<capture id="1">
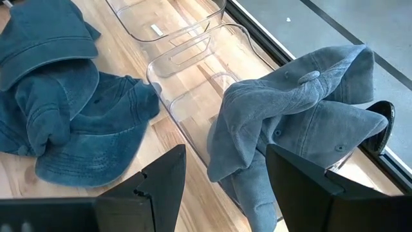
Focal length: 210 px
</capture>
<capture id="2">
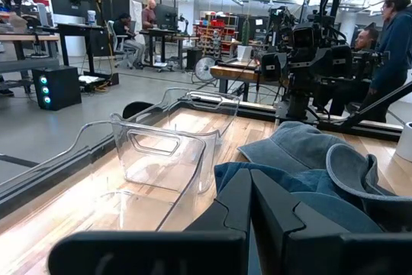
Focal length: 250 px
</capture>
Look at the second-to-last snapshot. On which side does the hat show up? left
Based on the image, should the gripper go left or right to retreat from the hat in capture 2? left
